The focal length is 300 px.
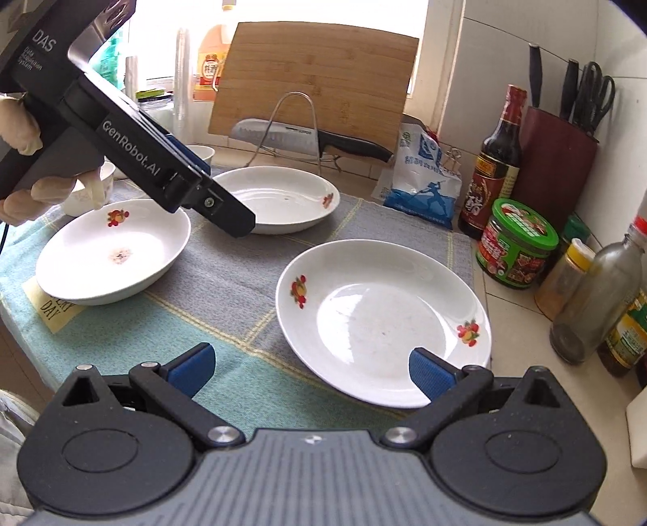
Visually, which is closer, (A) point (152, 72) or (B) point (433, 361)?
(B) point (433, 361)

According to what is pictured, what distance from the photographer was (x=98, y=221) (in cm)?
30.4

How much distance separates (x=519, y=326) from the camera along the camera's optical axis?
275 millimetres

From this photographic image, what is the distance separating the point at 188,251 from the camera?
1.017 feet

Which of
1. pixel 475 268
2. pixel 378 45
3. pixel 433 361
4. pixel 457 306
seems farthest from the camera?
pixel 378 45

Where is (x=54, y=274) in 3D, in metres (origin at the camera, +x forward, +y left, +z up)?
(0.231, 0.272, 0.003)

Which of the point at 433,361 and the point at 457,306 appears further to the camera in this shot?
the point at 457,306

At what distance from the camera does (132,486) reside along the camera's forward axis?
33 millimetres

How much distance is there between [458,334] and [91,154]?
307mm

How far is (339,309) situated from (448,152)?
350 millimetres

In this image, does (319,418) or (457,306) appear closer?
(319,418)

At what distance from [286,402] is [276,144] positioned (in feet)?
1.445

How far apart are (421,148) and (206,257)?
36.8 cm

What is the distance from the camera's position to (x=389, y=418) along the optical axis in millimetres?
188

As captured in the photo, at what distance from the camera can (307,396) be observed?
0.652 feet

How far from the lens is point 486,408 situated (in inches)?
2.96

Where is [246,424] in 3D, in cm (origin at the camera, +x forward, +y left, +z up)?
(17.8, 4.3, -9.6)

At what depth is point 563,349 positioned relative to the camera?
0.235 m

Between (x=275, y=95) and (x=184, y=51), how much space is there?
25.6cm

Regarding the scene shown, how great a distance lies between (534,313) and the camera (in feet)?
0.963

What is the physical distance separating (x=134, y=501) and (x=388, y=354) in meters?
0.217

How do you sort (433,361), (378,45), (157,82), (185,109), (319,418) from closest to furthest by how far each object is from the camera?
(433,361) < (319,418) < (378,45) < (185,109) < (157,82)

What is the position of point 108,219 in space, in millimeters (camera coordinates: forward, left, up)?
(313, 257, 74)
